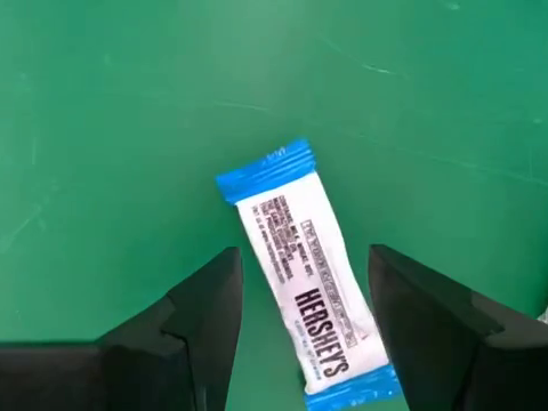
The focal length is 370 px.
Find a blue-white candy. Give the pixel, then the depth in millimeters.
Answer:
[301,284], 130 millimeters

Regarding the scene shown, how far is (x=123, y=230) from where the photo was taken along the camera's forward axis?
130mm

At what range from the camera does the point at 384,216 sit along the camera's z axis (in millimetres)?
135

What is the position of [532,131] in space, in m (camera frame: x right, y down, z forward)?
(0.095, -0.027, 0.136)

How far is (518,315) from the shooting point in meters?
0.07

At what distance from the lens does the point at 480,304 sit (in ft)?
0.23

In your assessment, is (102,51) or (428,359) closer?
(428,359)

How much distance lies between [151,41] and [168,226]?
6.4cm

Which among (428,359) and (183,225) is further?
(183,225)

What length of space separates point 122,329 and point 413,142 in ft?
0.37

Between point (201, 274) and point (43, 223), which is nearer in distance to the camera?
point (201, 274)

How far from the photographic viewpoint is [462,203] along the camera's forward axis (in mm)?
137

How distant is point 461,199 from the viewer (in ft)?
0.45

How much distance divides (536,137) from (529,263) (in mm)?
47

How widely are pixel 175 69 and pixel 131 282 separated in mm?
77

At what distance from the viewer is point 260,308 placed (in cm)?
13.5

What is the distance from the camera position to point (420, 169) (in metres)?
0.14

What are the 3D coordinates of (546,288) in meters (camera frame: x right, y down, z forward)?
(0.103, 0.031, 0.141)
